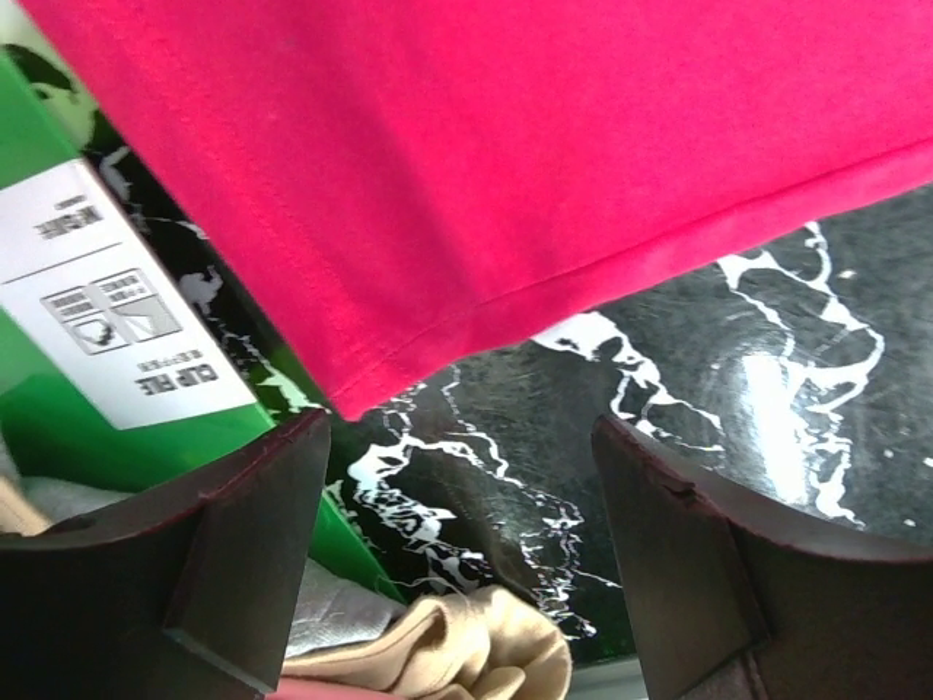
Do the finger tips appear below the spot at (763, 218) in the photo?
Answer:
Yes.
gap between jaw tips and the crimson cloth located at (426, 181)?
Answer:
I'd put it at 6cm.
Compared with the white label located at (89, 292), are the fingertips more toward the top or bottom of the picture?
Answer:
The fingertips are nearer the bottom of the picture than the white label located at (89, 292).
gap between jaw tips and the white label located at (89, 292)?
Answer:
I'd put it at 10cm.
